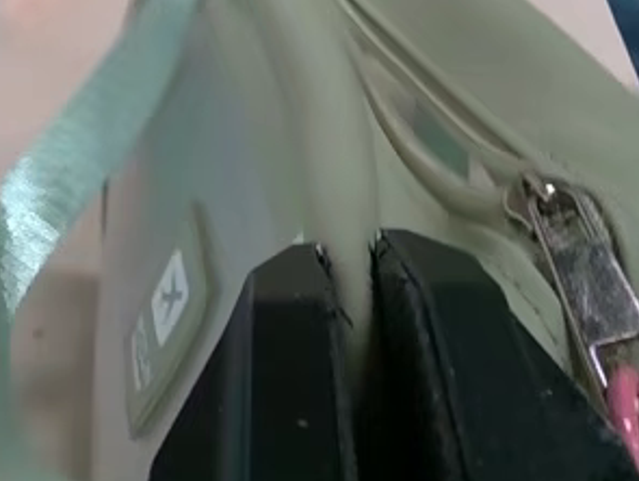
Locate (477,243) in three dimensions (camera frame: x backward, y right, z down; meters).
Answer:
(-0.113, 0.021, 0.000)

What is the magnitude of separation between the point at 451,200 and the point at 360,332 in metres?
0.041

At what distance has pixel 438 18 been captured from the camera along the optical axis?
15.5 cm

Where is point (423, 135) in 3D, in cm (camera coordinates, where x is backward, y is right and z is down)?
(-13.3, 1.6, -1.7)

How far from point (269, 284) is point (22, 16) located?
530mm

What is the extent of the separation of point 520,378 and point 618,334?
1.48 inches

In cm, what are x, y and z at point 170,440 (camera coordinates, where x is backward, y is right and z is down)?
(-6.8, -1.2, 1.6)

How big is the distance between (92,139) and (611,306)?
4.50 inches

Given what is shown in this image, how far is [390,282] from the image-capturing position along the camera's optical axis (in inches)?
3.29

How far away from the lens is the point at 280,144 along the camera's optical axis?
119 mm

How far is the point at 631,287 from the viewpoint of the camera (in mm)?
107

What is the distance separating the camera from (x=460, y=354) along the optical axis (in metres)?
0.070

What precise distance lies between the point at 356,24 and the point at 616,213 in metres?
0.057

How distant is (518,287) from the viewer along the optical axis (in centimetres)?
10.4

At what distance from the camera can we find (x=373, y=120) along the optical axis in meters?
0.136

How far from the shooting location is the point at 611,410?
96 mm

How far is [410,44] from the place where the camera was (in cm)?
14.8
